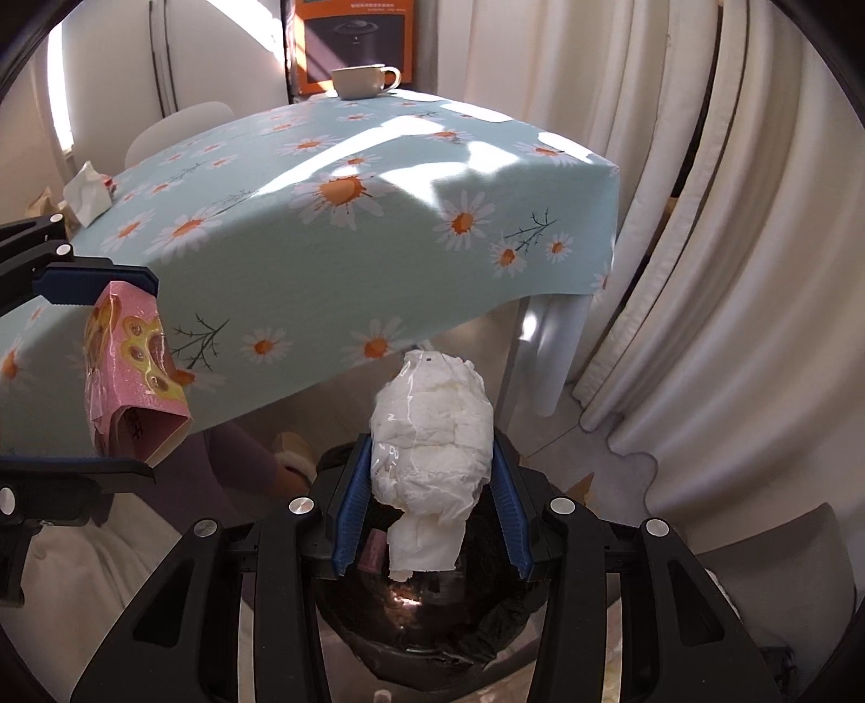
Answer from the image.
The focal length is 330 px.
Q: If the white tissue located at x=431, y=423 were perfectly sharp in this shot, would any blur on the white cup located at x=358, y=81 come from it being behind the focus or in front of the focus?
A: Behind the focus
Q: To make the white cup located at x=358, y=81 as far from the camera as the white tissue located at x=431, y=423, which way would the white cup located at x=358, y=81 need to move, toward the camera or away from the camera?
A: Toward the camera
